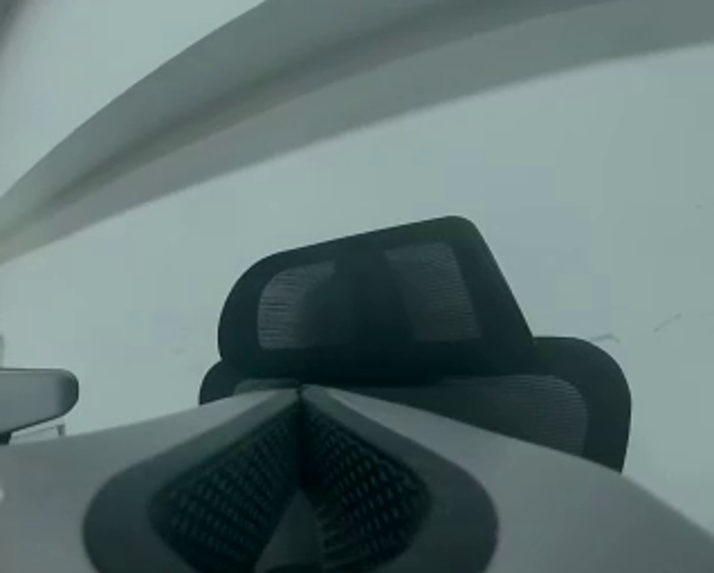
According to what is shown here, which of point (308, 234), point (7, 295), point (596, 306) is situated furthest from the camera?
point (7, 295)

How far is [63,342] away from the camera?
31.45 inches

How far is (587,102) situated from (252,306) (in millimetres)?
506

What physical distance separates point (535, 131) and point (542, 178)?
63mm

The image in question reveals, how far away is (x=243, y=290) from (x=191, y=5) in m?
0.450

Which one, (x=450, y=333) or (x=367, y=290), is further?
(x=367, y=290)

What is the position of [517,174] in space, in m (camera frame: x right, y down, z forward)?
(0.206, -0.135, 0.400)

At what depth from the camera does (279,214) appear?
0.520 m

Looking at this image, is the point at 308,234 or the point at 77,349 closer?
the point at 308,234

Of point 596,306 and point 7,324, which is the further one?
point 7,324

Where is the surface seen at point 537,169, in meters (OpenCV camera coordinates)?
(0.230, -0.139, 0.392)

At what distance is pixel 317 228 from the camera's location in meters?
0.498

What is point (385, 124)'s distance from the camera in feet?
1.494

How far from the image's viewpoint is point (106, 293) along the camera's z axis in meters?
0.701

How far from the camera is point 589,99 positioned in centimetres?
36.0

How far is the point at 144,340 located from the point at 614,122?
2.934 ft

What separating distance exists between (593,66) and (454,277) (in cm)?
34.8

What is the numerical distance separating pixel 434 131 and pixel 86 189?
0.922m

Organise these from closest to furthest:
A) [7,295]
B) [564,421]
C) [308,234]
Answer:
1. [564,421]
2. [308,234]
3. [7,295]

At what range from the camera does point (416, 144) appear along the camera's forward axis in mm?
442

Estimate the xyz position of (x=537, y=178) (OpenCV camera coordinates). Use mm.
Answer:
(229, -127, 392)

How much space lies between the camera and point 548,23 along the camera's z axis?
0.364 meters

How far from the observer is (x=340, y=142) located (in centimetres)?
48.1
